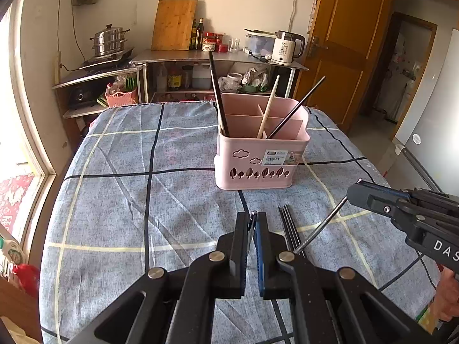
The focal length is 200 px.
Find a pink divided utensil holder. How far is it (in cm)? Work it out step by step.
Location: (243, 161)
Edge pixels: (217, 139), (305, 149)
Size in pixels = √((305 - 217)² + (149 - 139)²) = 89 px
Actual size ≈ 14.4 cm
Depth = focal length · actual size / size in pixels = 200 · 14.4 / 89 = 32.4 cm
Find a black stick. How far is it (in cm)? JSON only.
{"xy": [275, 130], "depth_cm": 28.5}
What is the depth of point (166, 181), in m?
0.333
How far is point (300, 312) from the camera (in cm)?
5.1
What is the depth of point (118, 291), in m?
0.173
